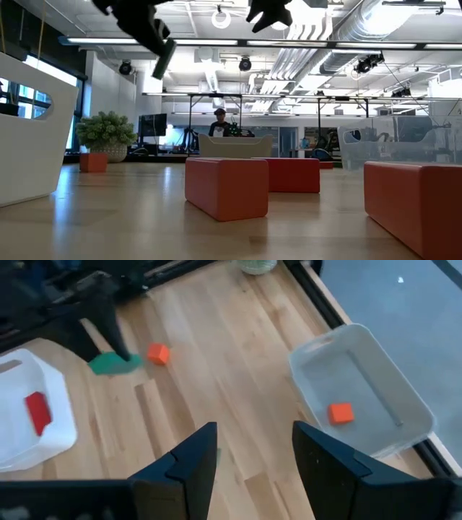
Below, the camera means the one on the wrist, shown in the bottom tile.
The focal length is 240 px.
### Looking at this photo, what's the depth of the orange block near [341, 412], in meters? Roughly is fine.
roughly 0.39 meters

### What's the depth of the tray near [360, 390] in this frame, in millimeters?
roughly 426 millimeters

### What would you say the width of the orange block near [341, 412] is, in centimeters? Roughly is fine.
roughly 4 centimeters

